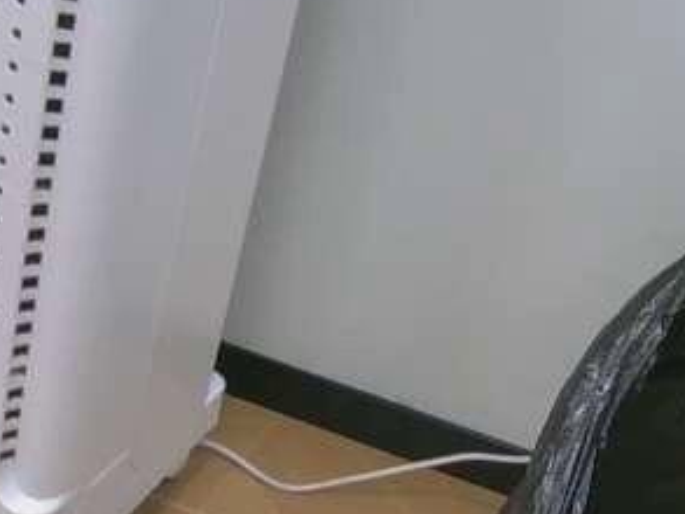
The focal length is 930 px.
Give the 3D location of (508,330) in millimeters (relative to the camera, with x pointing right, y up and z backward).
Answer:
(175, -77, -955)

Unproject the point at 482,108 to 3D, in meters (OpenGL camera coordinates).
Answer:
(0.138, 0.143, -0.912)

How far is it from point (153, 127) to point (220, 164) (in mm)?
129

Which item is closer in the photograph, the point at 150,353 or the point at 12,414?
the point at 12,414

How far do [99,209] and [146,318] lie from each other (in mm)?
125

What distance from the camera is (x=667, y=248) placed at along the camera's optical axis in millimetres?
887

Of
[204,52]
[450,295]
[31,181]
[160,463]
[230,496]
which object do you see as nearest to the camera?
[31,181]

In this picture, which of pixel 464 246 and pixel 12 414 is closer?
pixel 12 414

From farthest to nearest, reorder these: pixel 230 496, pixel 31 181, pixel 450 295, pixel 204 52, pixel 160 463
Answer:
pixel 450 295 > pixel 230 496 > pixel 160 463 > pixel 204 52 > pixel 31 181

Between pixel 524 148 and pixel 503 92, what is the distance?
57 mm

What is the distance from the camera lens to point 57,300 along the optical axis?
524 millimetres

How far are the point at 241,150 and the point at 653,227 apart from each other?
423 millimetres

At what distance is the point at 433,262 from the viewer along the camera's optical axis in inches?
37.84

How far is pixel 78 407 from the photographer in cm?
56.1

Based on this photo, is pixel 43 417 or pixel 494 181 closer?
pixel 43 417

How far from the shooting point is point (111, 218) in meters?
0.526

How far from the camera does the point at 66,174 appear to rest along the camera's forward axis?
0.502 meters

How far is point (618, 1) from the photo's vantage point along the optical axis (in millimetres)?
857

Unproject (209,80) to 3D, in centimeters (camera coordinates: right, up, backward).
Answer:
(-8.0, 10.6, -60.1)

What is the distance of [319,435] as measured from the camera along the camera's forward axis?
3.314ft

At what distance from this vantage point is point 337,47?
3.080 ft

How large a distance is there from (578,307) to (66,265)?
567mm

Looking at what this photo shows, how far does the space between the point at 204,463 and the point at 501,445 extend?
0.317 metres
